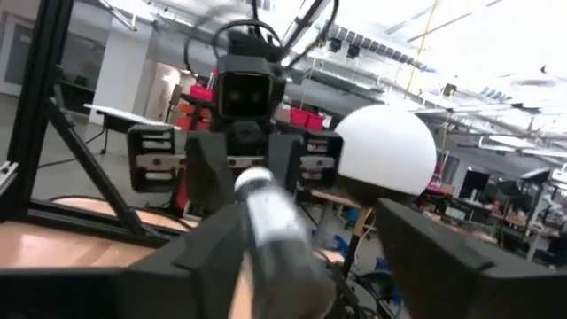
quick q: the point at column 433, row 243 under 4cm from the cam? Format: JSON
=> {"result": false}
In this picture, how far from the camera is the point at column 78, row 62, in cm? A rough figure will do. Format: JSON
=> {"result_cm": 459}
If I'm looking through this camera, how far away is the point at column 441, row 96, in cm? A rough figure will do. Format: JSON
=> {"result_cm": 484}
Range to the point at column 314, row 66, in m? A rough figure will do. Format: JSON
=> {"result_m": 4.68}
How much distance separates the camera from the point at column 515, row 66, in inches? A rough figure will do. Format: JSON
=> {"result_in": 160}
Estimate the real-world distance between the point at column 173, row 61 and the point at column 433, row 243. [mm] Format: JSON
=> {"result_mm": 5439}
